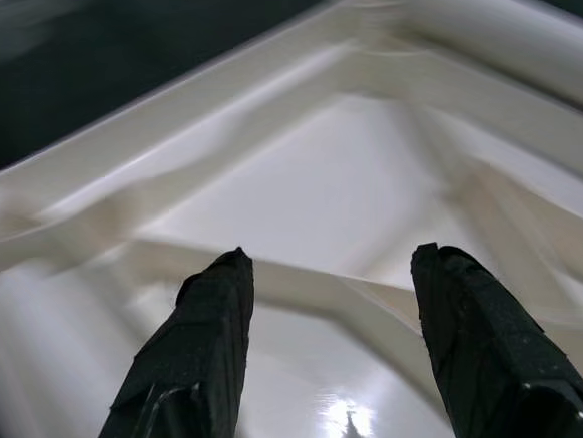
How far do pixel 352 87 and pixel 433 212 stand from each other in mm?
112

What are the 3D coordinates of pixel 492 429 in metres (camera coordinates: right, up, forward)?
(0.032, -0.034, 0.063)

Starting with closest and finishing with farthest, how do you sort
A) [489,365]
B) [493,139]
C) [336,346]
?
[489,365] < [336,346] < [493,139]

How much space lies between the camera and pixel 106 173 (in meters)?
0.209

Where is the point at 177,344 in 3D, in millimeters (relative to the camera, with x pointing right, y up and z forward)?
(-19, -20, 66)

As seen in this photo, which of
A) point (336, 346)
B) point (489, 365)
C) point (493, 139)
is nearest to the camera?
point (489, 365)

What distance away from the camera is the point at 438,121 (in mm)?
241

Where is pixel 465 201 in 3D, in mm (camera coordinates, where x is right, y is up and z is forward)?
(92, 9, 209)

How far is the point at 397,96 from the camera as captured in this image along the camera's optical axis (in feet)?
0.849

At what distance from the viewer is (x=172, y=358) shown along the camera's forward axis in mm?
64

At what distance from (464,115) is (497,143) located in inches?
1.05

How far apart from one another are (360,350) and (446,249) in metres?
0.086

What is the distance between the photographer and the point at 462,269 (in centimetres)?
7.9

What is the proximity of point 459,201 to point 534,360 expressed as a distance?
0.167m

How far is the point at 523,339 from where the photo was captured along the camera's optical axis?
0.206 feet

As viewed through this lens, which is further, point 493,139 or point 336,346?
point 493,139

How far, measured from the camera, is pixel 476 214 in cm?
20.0

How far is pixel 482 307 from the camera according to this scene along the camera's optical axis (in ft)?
0.225

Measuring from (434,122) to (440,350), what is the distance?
7.49 inches

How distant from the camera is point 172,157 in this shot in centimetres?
22.4

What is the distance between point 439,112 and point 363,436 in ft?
0.613

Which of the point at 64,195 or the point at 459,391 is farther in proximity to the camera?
the point at 64,195

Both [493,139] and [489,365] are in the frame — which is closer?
[489,365]
